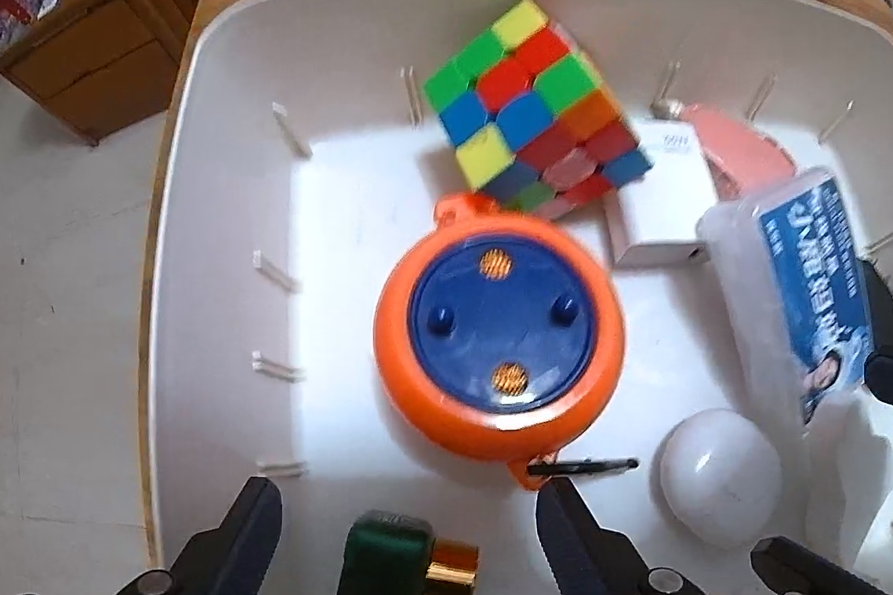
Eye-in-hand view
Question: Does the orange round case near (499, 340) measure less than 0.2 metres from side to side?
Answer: Yep

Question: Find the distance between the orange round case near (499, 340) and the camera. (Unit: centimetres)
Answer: Depth: 12.9 centimetres.

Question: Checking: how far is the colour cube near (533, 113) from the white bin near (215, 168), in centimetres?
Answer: Close to 10.1 centimetres.

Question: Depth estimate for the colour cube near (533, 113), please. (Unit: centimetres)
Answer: It's about 12.6 centimetres away.

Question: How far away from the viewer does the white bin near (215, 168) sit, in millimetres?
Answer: About 139 millimetres from the camera.

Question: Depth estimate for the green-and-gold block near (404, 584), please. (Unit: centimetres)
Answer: About 13.5 centimetres from the camera.

